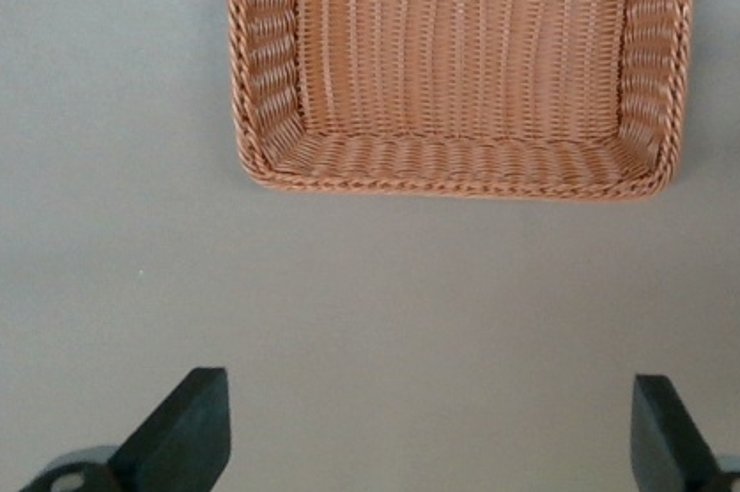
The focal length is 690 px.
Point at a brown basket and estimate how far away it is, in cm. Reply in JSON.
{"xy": [452, 29], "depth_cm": 57.5}
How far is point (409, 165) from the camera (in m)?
0.565
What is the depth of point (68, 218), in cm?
61.0
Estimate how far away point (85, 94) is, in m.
0.587
